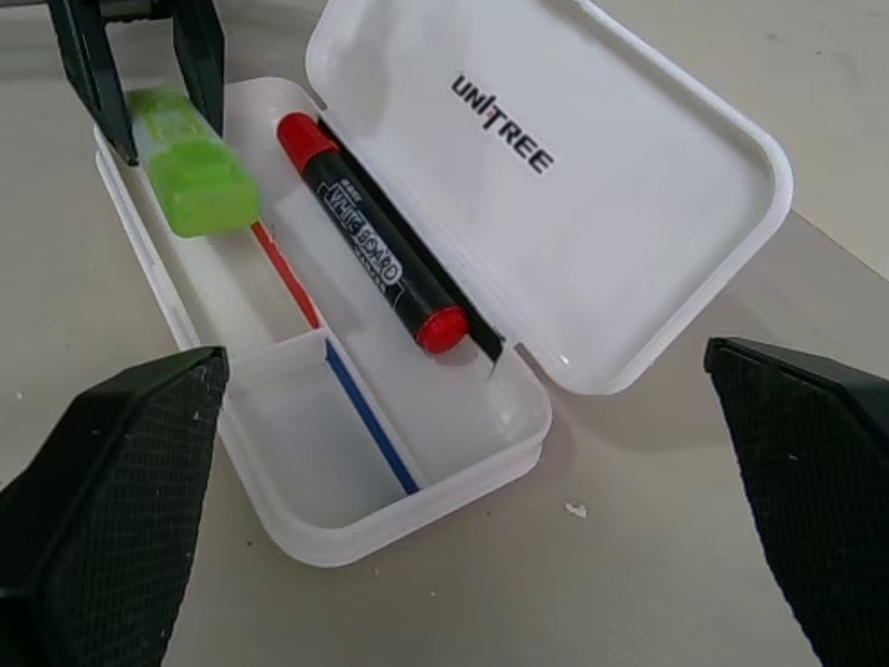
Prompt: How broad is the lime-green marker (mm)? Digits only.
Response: 30

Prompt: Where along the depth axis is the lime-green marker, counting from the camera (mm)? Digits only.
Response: 239

